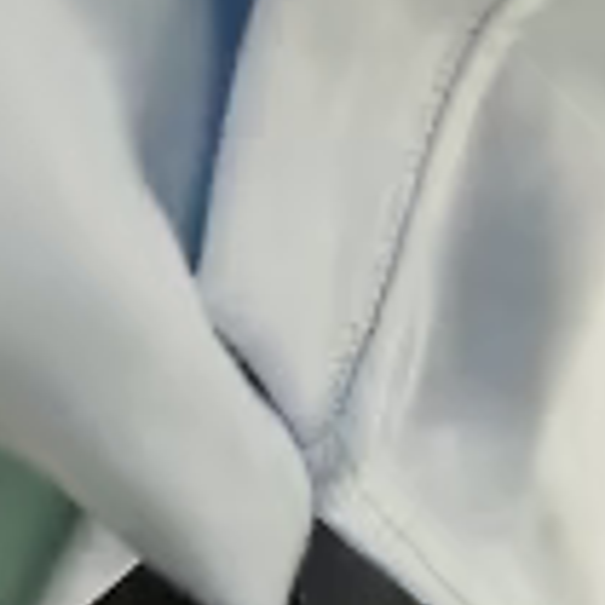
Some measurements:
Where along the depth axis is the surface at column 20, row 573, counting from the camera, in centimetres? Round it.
20 centimetres
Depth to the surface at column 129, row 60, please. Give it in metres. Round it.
0.16 metres
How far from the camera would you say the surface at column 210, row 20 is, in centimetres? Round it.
17 centimetres
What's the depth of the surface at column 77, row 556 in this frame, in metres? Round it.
0.21 metres
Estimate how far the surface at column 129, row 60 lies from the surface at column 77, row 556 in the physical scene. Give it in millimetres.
83 millimetres
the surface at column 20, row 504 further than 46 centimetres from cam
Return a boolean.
false
